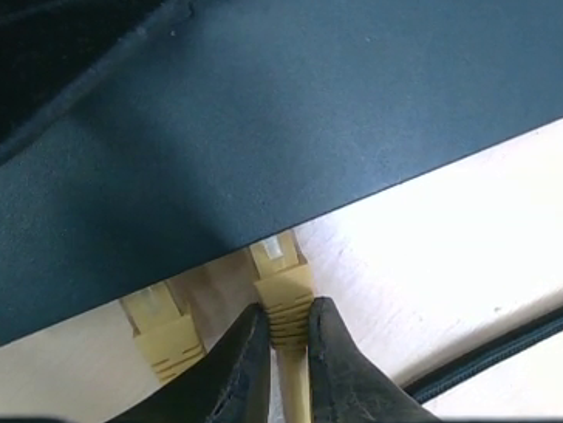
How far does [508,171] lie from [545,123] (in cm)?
2.3

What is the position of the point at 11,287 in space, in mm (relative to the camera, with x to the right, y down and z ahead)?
(-55, 16, 127)

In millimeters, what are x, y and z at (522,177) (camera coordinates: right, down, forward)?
(64, -9, 159)

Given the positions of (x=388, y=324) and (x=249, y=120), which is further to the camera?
(x=388, y=324)

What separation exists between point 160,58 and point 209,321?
65mm

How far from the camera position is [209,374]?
0.096 m

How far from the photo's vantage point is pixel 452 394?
6.72 inches

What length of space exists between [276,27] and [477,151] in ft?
0.171

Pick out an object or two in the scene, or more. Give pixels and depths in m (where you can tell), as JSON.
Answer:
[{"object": "yellow plug", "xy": [280, 281], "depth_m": 0.141}, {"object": "box", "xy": [324, 61], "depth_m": 0.128}, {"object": "black cable", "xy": [557, 324]}]

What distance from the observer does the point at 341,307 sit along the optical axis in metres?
0.158

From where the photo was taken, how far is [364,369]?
0.314ft

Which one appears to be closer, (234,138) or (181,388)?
(181,388)

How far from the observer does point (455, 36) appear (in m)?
0.131

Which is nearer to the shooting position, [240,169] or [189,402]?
[189,402]

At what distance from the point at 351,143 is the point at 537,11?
1.99 inches

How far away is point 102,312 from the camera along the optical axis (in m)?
0.147

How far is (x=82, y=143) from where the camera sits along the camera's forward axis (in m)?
0.124

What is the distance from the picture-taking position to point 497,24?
132 mm
